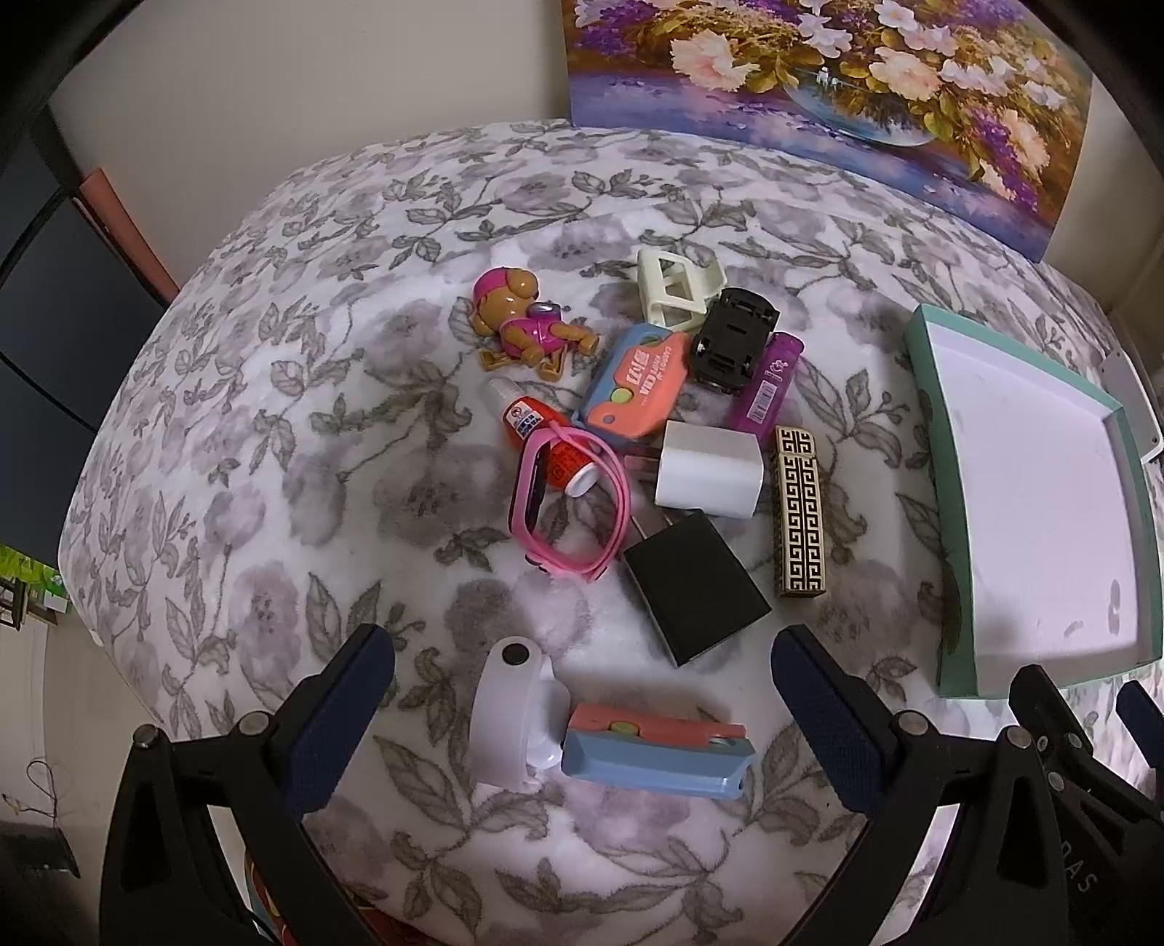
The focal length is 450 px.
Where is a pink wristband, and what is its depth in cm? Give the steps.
Location: (531, 474)
Edge pixels: (556, 575), (587, 431)
Size in the image = sqrt((587 - 556)^2 + (575 - 431)^2) = 147 px
Real size: about 6.2 cm
Depth = focal length * real size / size in the image = 450 * 6.2 / 147 = 19.0 cm
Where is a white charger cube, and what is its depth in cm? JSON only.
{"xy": [709, 468], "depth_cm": 17.1}
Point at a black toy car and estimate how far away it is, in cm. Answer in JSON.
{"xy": [729, 343], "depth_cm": 20.5}
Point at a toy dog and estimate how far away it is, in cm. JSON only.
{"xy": [531, 330], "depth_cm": 22.5}
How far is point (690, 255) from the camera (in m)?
0.266
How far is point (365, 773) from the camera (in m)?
0.168
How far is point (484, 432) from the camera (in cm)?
23.0
